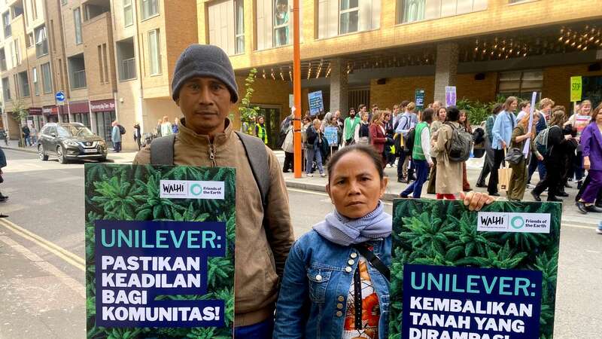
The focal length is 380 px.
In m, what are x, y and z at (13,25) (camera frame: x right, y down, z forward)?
(-29.81, -14.88, 39.81)

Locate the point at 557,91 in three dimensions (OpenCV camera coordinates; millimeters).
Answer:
(12008, -3650, 17969)

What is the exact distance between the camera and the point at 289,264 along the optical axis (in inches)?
59.4

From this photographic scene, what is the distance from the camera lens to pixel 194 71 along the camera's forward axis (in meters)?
1.44

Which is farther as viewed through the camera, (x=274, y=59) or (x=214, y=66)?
(x=274, y=59)

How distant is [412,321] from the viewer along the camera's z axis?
4.42 ft

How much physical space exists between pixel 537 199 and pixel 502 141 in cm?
134

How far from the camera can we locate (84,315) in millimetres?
3420

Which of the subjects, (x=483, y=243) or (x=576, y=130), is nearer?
(x=483, y=243)

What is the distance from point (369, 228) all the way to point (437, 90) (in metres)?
15.5

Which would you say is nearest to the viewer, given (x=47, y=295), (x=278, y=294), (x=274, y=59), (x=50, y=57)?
(x=278, y=294)

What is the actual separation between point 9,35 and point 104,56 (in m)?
25.2

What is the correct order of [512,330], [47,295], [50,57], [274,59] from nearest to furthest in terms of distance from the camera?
1. [512,330]
2. [47,295]
3. [274,59]
4. [50,57]

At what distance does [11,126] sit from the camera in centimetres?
4516

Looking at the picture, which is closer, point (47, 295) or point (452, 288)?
point (452, 288)

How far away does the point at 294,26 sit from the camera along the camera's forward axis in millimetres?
10148

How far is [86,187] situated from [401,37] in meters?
15.4

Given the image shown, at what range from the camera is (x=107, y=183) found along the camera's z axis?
1.38m

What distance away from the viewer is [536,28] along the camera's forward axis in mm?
12656

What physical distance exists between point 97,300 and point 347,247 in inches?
37.1

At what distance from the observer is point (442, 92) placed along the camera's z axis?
15508 millimetres

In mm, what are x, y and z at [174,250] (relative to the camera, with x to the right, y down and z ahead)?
(-468, 298, 1414)

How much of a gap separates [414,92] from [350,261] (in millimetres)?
21771
